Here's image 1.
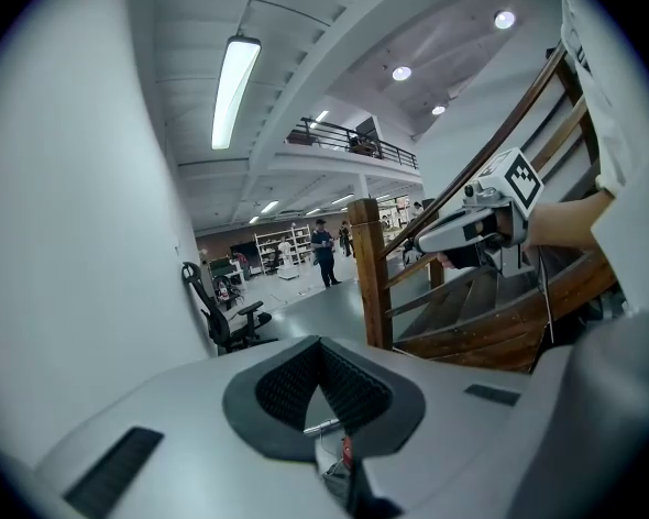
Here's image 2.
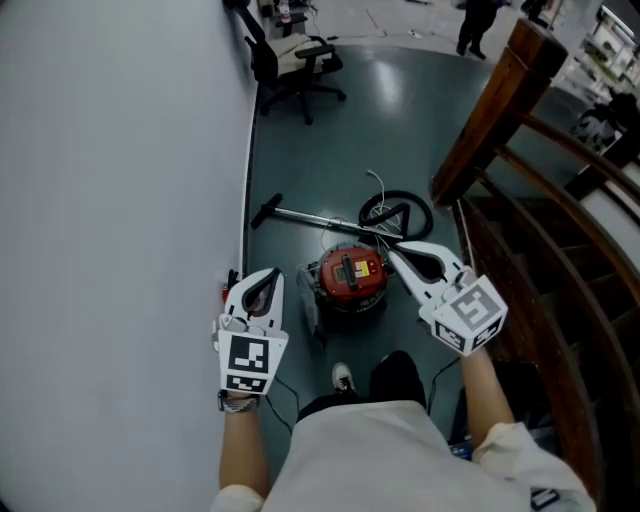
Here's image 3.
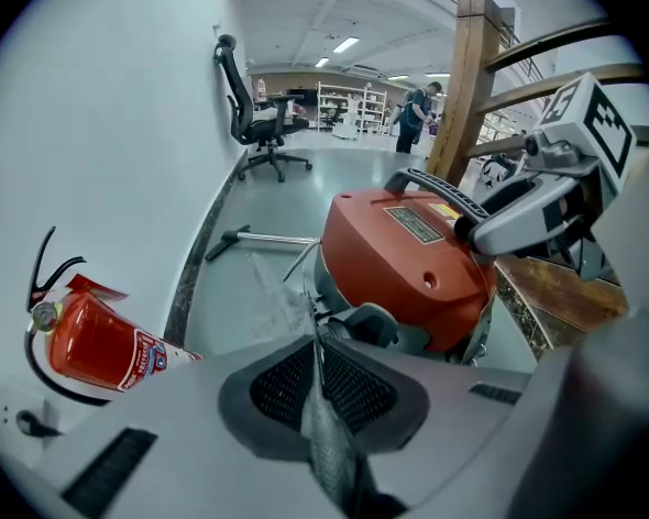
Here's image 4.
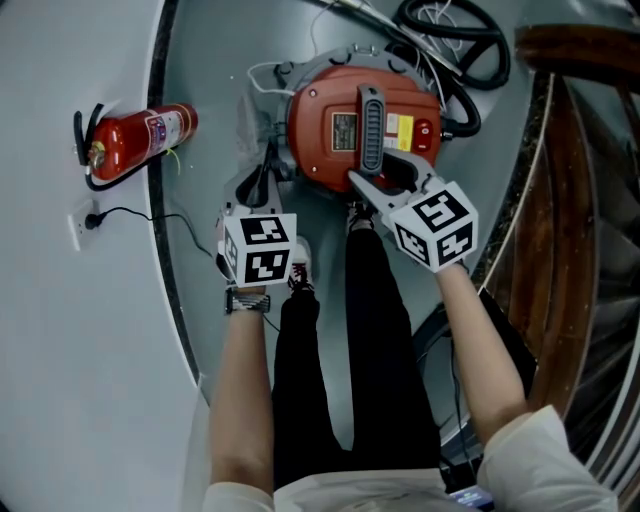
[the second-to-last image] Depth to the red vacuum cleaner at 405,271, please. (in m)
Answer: 0.11
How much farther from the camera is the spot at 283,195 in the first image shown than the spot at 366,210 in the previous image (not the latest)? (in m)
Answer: 4.48
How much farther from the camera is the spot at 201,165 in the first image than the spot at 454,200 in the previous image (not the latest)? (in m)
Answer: 1.81
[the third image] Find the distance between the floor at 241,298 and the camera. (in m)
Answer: 0.55
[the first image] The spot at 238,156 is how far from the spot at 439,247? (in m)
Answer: 2.97
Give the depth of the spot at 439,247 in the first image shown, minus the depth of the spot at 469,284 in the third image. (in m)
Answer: 0.05
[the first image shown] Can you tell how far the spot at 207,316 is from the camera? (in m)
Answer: 1.29
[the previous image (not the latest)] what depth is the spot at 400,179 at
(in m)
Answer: 0.18
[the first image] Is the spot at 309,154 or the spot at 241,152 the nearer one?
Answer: spot at 241,152
